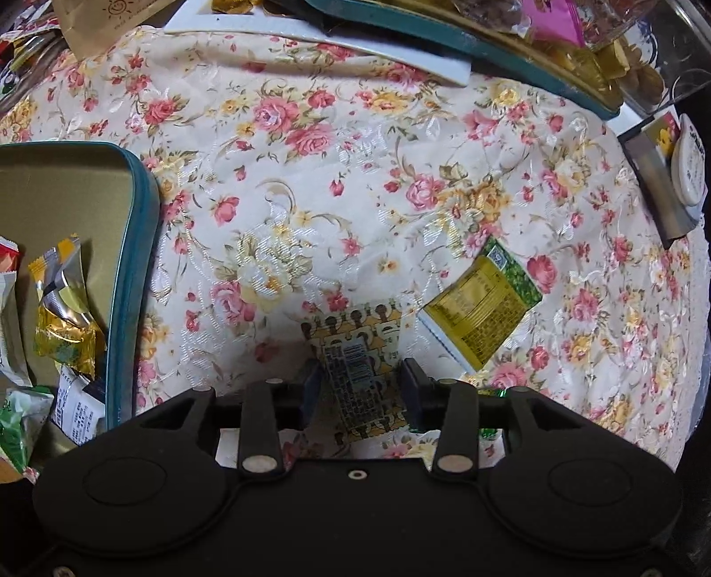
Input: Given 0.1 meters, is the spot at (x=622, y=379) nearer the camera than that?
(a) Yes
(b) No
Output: b
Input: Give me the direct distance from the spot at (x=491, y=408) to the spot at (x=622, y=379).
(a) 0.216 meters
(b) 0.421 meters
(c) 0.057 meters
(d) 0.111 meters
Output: a
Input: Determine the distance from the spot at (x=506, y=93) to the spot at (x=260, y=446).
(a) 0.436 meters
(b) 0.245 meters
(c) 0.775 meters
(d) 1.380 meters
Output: b
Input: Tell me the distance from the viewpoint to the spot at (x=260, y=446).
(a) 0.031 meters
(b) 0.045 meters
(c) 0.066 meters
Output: c
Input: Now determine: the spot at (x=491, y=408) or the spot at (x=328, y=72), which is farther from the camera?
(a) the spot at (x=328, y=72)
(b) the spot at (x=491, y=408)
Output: a
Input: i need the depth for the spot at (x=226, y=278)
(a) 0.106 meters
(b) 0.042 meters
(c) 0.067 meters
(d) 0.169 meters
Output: d
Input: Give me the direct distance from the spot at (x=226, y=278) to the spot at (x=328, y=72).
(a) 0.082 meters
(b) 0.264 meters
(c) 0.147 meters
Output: c
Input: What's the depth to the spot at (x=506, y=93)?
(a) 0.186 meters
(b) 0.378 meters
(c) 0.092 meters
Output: a
